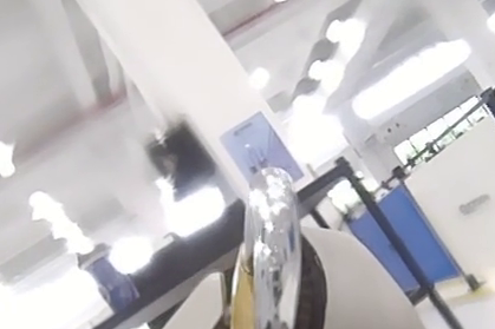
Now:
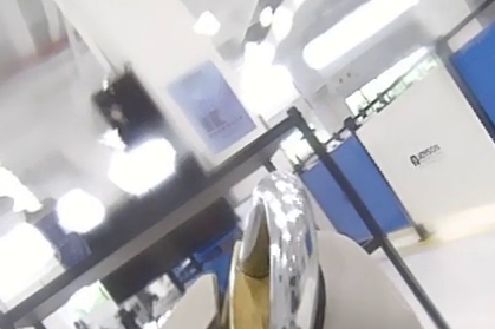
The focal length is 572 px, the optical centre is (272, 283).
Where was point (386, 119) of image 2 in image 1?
[435, 169]
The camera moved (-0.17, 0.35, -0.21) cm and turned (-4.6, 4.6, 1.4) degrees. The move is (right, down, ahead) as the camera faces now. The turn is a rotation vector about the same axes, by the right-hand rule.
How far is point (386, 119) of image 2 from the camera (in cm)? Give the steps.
In image 1: (435, 169)
Lens distortion: small
Without the rotation = (435, 169) rotated by (4.6, -4.6, -1.4) degrees = (386, 120)
Parallax in y = 120 - 119 = 1 px, too small to triangulate
Estimated depth ≈ 386.0 cm
